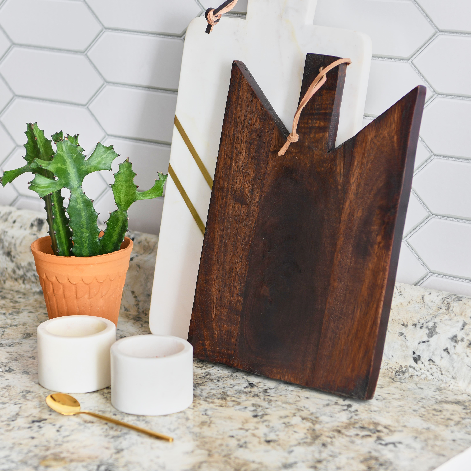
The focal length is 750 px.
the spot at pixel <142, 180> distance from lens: 83 centimeters
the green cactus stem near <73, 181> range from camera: 69 centimeters
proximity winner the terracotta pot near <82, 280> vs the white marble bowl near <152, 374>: the white marble bowl
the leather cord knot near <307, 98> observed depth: 65 centimeters
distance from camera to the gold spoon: 62 centimeters
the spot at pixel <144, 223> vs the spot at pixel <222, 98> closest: the spot at pixel <222, 98>
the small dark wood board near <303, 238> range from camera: 66 centimeters
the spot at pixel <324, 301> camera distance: 65 centimeters
